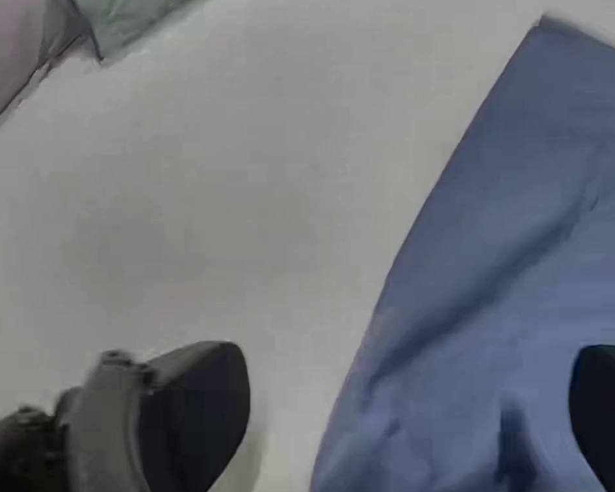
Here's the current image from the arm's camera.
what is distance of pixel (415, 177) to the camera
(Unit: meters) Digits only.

0.212

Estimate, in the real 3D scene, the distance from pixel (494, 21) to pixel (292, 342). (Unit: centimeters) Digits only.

35.4

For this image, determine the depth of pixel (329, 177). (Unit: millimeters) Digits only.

224

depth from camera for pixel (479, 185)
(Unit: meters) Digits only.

0.198

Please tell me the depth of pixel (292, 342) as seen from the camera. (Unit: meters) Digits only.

0.178

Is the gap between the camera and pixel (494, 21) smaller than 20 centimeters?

no

